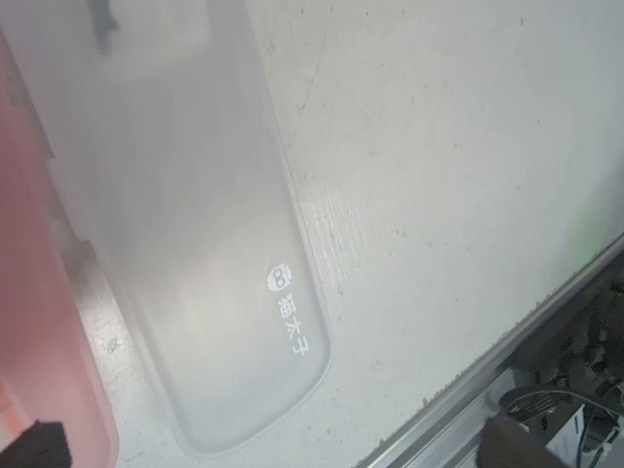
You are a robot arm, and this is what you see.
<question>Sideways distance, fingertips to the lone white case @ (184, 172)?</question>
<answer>Left by 26 millimeters</answer>
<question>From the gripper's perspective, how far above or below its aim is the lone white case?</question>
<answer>Up by 16 millimeters</answer>
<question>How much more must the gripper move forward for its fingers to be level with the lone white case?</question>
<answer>89 millimeters</answer>
